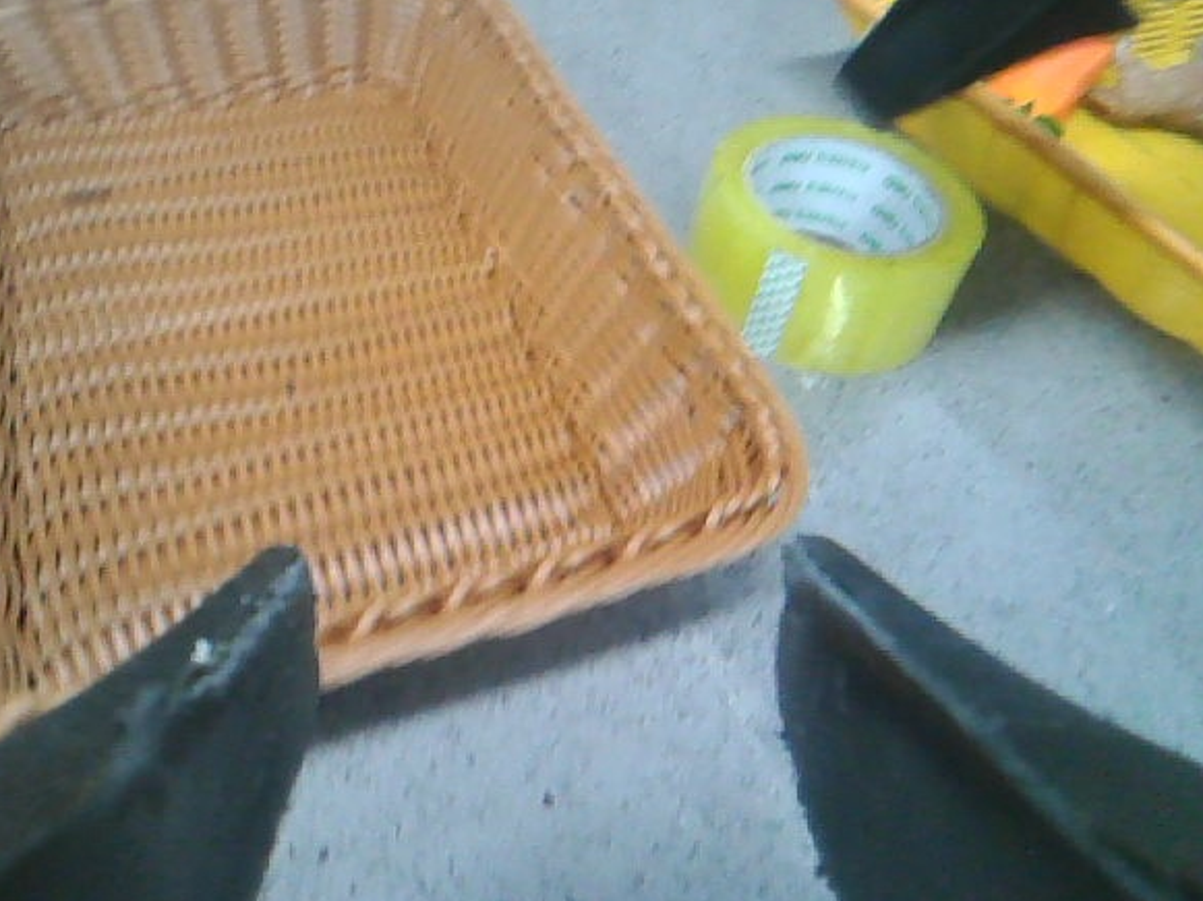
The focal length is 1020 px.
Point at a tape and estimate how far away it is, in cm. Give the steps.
Location: (785, 237)
Opposite edges: (700, 204), (956, 289)
Size in the image = √((956 - 700)² + (289 - 204)²) = 270 px
True size ≈ 10.2 cm
Depth = focal length · true size / size in the image = 1020 · 10.2 / 270 = 38.5 cm
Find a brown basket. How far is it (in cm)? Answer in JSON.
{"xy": [270, 255], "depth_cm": 38.6}
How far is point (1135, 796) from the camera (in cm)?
6.4
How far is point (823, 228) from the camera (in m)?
0.464
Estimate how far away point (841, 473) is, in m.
0.367
